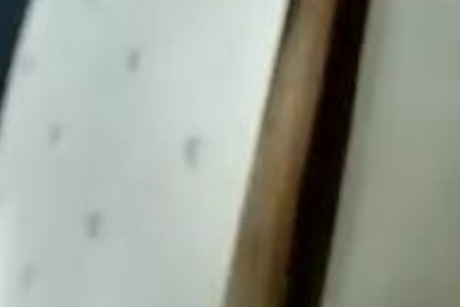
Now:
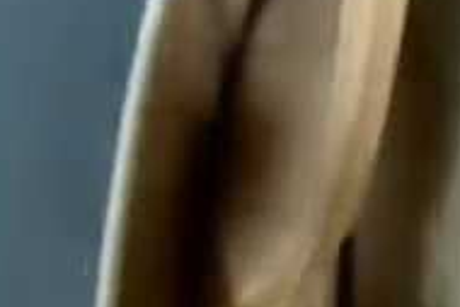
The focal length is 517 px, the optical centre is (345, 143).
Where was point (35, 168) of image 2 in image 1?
out of view
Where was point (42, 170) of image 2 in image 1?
out of view
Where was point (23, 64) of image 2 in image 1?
out of view
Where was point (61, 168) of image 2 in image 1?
out of view
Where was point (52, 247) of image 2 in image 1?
out of view
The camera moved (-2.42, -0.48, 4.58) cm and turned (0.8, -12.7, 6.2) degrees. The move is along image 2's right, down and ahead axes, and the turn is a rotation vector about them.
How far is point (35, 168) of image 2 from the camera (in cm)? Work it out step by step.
In image 1: out of view, so can't triangulate
Depth by eye ≈ 16.0 cm
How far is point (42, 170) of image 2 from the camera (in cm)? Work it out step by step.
In image 1: out of view, so can't triangulate
Depth by eye ≈ 16.1 cm
